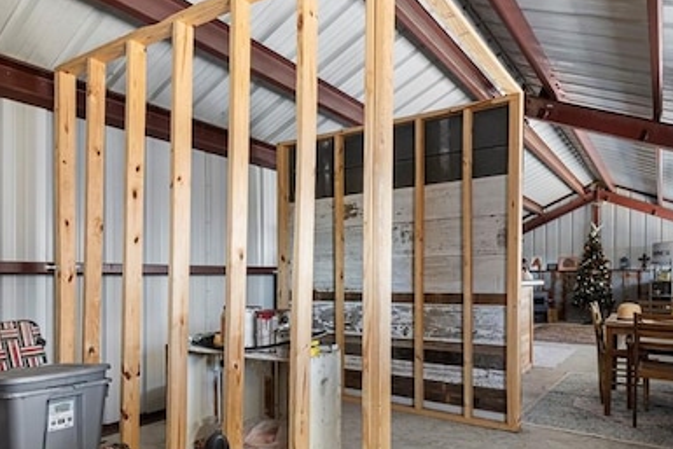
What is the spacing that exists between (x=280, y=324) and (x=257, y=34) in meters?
2.05

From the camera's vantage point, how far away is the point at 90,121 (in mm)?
3003

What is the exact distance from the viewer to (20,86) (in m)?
3.23

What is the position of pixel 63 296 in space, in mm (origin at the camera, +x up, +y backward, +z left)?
(-455, -3039, 1654)

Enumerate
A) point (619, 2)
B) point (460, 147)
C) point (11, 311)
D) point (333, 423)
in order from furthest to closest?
1. point (460, 147)
2. point (11, 311)
3. point (619, 2)
4. point (333, 423)

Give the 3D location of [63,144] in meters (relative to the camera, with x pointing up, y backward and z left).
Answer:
(0.49, -3.19, 1.70)

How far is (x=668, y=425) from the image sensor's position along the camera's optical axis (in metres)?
3.17

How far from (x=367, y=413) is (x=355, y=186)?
9.28 feet

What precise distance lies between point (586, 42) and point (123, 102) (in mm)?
3499

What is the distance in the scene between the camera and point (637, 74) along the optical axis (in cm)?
357

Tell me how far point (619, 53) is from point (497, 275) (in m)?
1.85

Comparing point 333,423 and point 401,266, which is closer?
point 333,423

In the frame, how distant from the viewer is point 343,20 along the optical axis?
3527 millimetres

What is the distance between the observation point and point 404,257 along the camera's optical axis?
4.05 metres

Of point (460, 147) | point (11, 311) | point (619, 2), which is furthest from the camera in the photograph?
point (460, 147)

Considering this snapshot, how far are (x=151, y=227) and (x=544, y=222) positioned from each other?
11428 mm

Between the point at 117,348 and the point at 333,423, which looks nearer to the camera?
the point at 333,423

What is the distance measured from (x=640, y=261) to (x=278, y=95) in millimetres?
10911

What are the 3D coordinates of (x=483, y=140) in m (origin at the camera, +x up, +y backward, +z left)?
(0.66, -3.67, -1.19)

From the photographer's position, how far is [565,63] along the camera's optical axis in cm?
388

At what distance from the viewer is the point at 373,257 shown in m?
1.81

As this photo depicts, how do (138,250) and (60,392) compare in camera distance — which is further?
(138,250)

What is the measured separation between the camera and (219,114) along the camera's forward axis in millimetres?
4306
